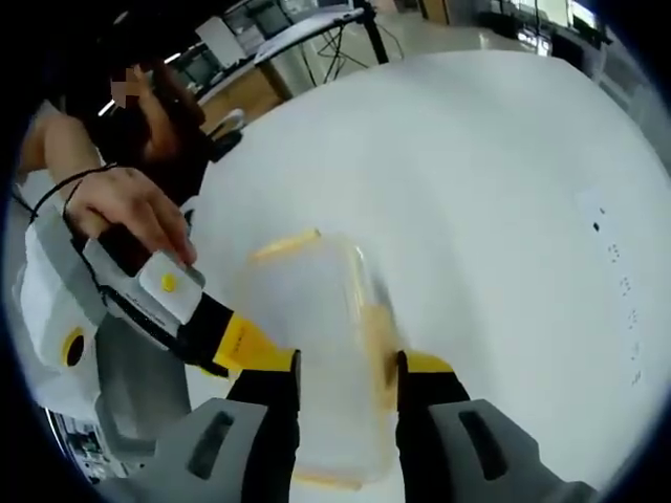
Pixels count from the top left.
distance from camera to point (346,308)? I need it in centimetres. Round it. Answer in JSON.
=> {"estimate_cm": 20}
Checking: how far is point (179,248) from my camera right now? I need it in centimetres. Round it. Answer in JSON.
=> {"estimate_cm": 10}
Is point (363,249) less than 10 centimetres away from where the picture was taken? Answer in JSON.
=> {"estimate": false}
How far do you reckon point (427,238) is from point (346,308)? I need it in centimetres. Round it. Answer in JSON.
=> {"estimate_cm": 10}
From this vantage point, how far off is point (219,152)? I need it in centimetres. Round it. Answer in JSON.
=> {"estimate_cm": 41}
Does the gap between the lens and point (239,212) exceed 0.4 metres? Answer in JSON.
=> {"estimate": false}
